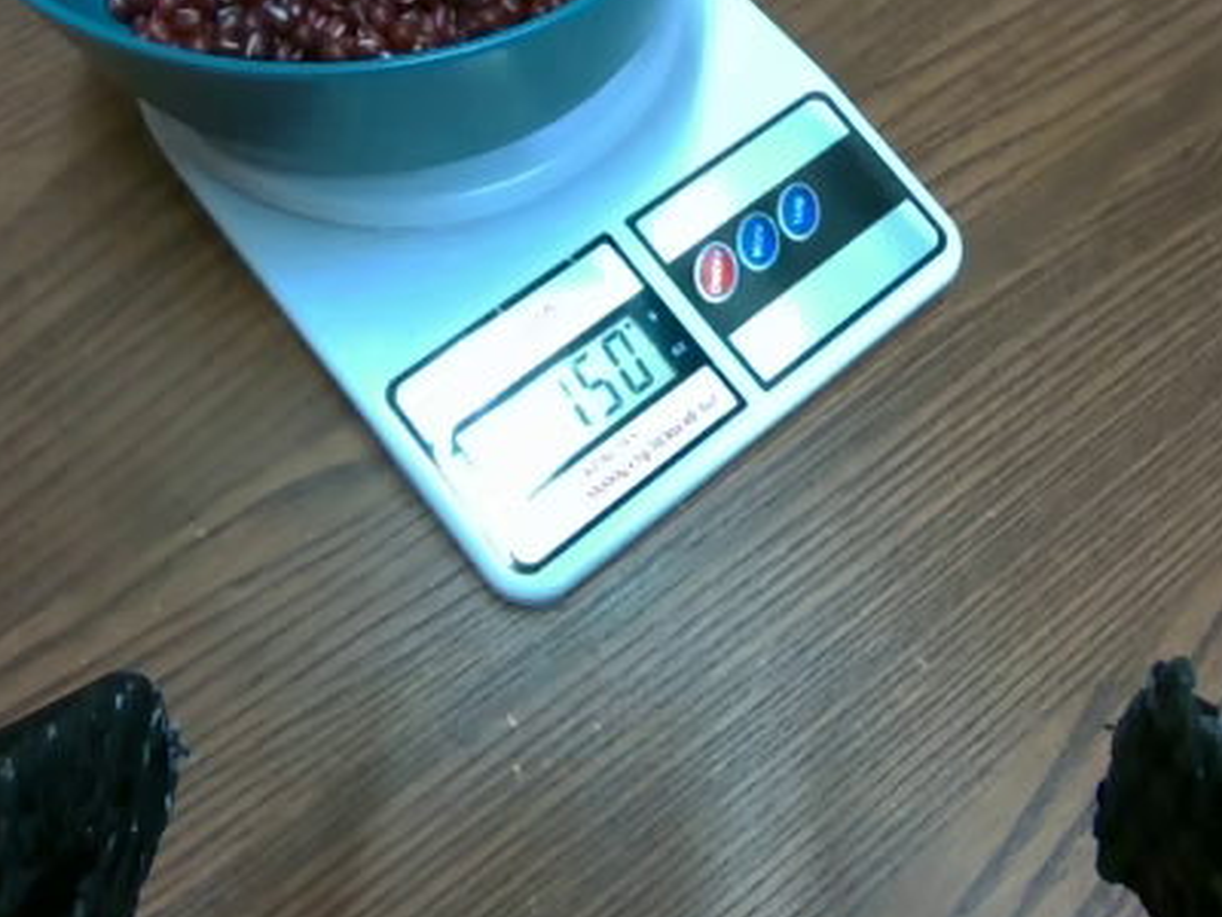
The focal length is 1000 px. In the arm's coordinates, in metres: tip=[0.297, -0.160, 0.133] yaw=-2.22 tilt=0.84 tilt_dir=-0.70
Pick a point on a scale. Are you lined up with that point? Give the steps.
Scale: at (581, 301)
Going straight down, the gripper lands at: (616, 761)
Gap right in the picture ≈ -0.012 m
Gap up in the picture ≈ 0.105 m
Picture right, in the arm's axes = (cos(yaw), sin(yaw)) = (cos(-2.22), sin(-2.22)) = (-0.605, -0.797)
Picture up, in the arm's axes = (-sin(yaw), cos(yaw)) = (0.797, -0.605)
Move = gap right × picture right + gap up × picture up = -0.012 × (-0.605, -0.797) + 0.105 × (0.797, -0.605) = (0.091, -0.054) m
Target = tip + move = (0.297, -0.160) + (0.091, -0.054) = (0.388, -0.214) m
Length of the move = √(0.091² + (-0.054)²) = 0.106 m
Lined up (within 0.02 m)? 0.106 ≥ 0.02, so no
